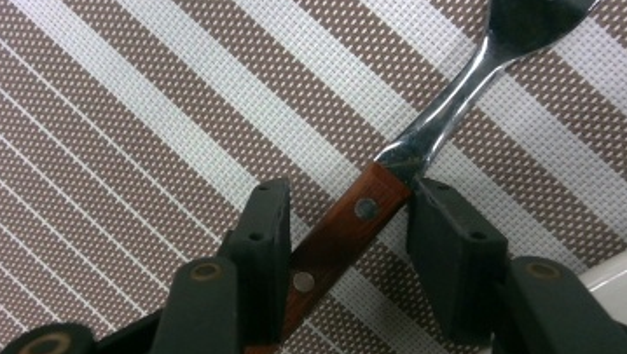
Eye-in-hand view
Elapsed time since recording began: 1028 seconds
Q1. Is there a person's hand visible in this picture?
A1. No, there is no human hand in view.

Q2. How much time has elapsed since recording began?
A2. 1028 seconds

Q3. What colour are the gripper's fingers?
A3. Black or dark grey

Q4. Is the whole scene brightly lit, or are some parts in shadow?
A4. The lighting is uneven, with darker shadowed areas around the gripper.

Q5. Please determine whether the brown-and-white striped woven placemat @ x=107, y=103 is closer to the camera than the reddish-brown riveted wooden handle @ x=360, y=211.
A5. No

